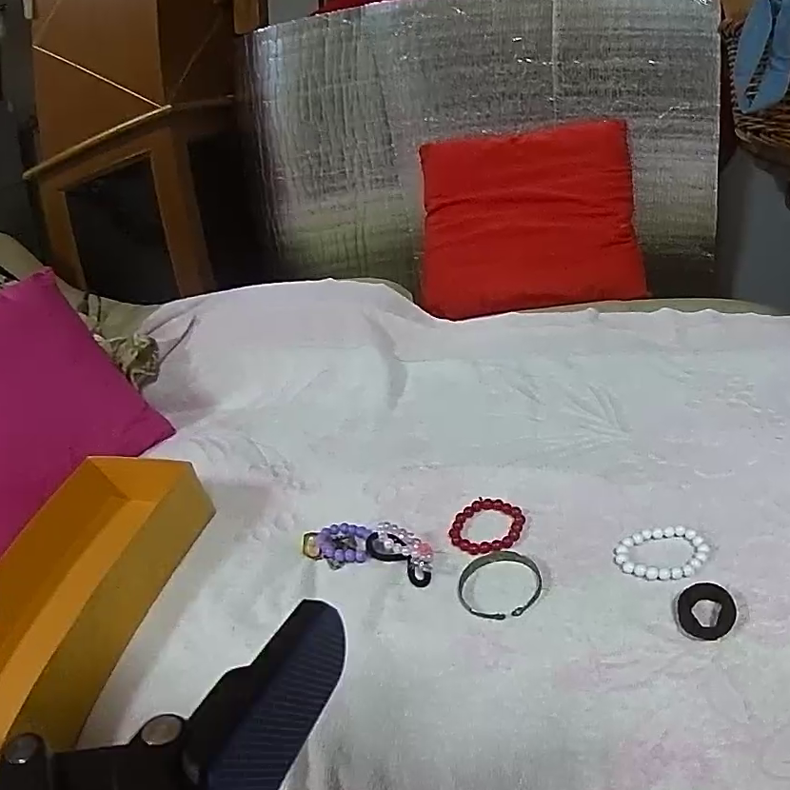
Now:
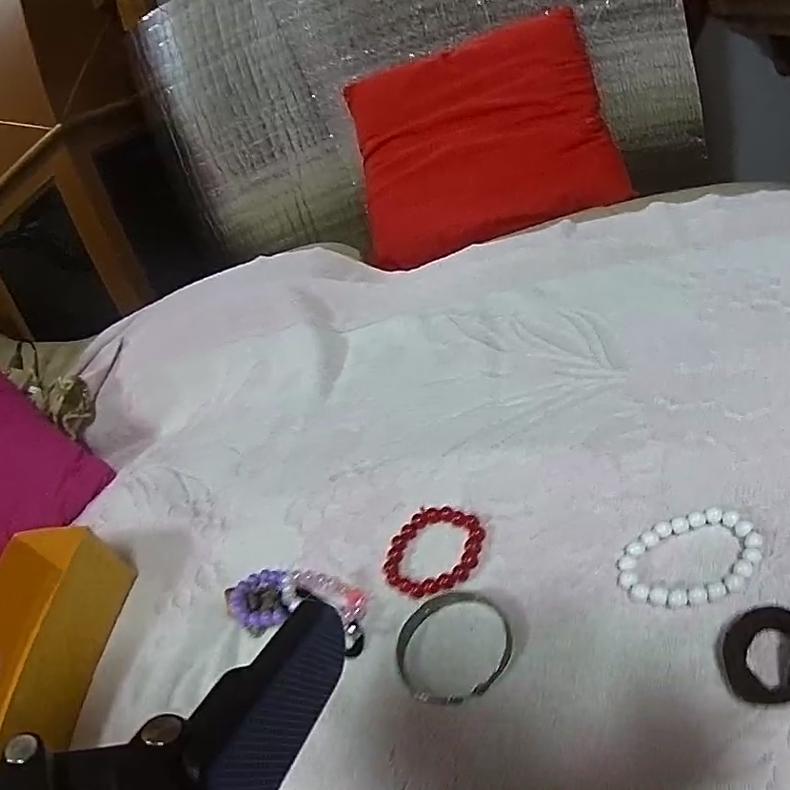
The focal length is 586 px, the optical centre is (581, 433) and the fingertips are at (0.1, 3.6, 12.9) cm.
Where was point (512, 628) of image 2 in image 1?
[542, 578]
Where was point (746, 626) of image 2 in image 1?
[693, 594]
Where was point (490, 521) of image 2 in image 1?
[529, 513]
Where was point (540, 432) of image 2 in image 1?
[569, 463]
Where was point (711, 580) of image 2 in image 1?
[674, 566]
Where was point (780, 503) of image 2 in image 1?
[725, 531]
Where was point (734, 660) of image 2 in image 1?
[684, 610]
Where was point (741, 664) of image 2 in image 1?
[688, 613]
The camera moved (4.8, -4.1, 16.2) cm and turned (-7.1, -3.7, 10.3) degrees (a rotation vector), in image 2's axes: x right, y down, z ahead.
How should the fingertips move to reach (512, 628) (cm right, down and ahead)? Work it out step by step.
In image 1: (542, 578)
Lens distortion: small
Corrected for the turn = (542, 578) rotated by (7.1, 3.7, -10.3) degrees = (600, 504)
Parallax in y = 504 - 628 = -124 px
Pixels from centre = 504 - 433 = 71 px
Depth = (focal length * move down - pixels from centre * move ahead) / parallax = (586 * (-4.1) - 71 * 16.2) / (-124) = (-2402.6 - 1150.2) / (-124) = -3552.8 / (-124) = 28.7 cm
Right of the camera ≈ -3.5 cm
Down from the camera ≈ 9.9 cm
From the fingertips = (right, down, depth) - fingertips = (-3.5, 9.9, 28.7) - (0.1, 3.6, 12.9) = (-3.6, 6.3, 15.8) cm
If I closed now, would that point be between the fingertips? no
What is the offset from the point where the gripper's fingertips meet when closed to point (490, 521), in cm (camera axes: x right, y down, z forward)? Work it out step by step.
In image 1: (529, 513)
Lens distortion: small
Corrected for the turn = (529, 513) rotated by (7.1, 3.7, -10.3) degrees = (576, 445)
Parallax in x = 576 - 490 = 86 px
Pixels from centre = 576 - 581 = -5 px
Depth = (focal length * move right - pixels from centre * move ahead) / parallax = (586 * 4.8 - (-5) * 16.2) / 86 = (2812.8 - (-81)) / 86 = 2893.8 / 86 = 33.6 cm
Right of the camera = (x - centre x) * depth / focal length = (490 - 581) * 33.6 / 586 = -5.2 cm
Down from the camera = (y - centre y) * depth / focal length = (521 - 433) * 33.6 / 586 = 5.0 cm
From the fingertips = (right, down, depth) - fingertips = (-5.2, 5.0, 33.6) - (0.1, 3.6, 12.9) = (-5.3, 1.4, 20.7) cm
If I closed now, would that point be between the fingertips? no
